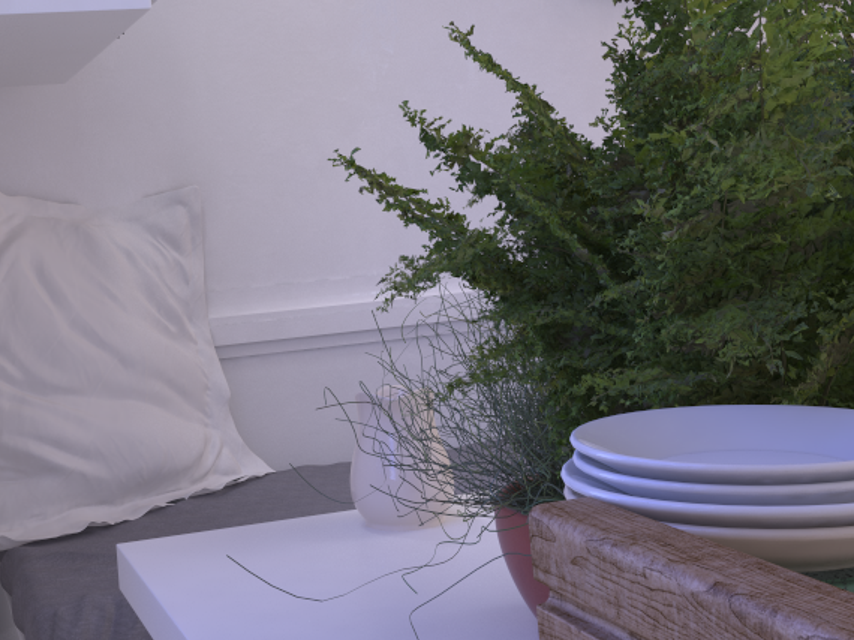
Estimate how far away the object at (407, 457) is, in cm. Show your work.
Edge pixels: (395, 386), (395, 529)
Physical span ≈ 16.0 cm
Span in pixels = 529 − 386 = 143 px
Focal length ≈ 1330 px
Depth = focal length × physical span / span in pixels = 1330 × 16.0 / 143 = 148.8 cm
